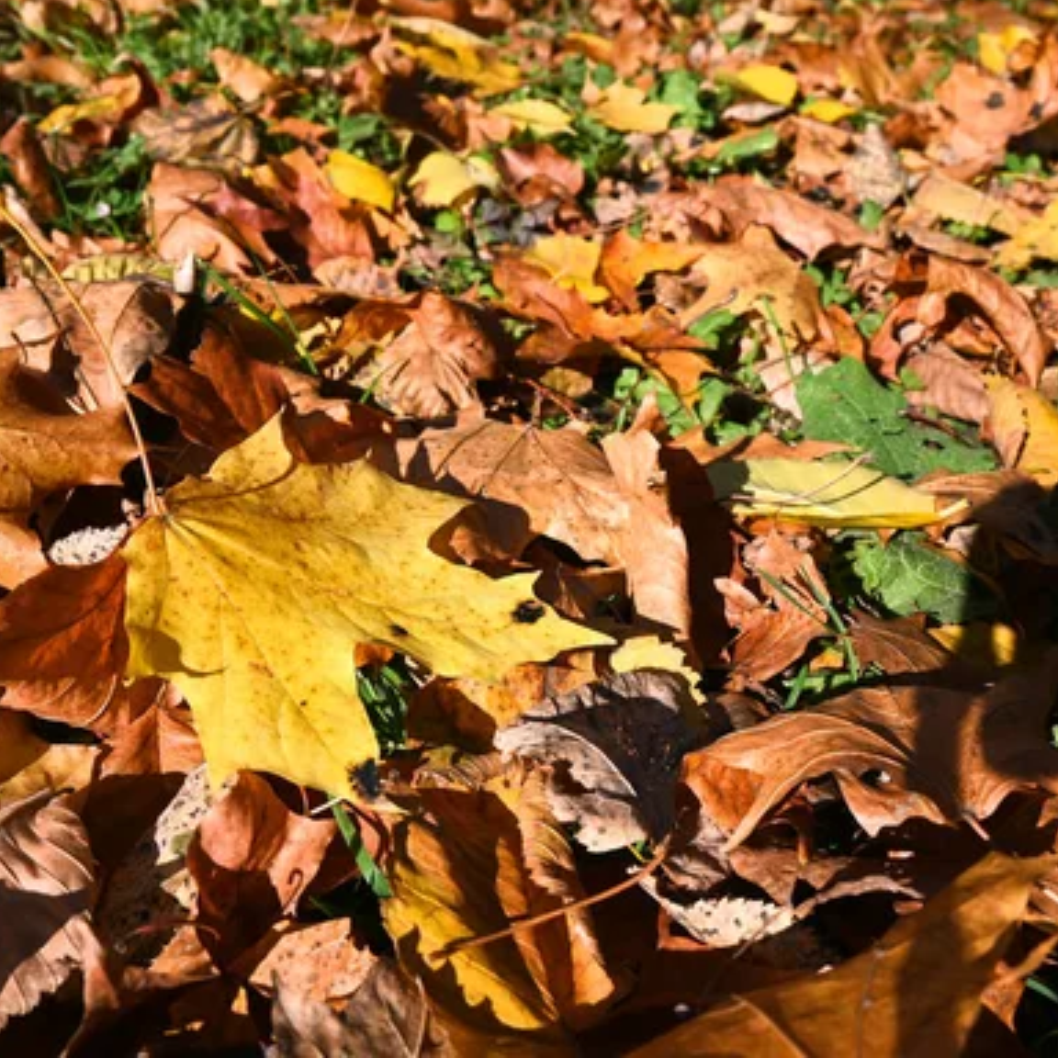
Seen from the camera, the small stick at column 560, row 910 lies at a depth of 33.3 cm.
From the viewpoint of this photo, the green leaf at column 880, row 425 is 54.0 cm away.
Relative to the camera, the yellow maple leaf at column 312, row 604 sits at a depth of 36.0 cm.
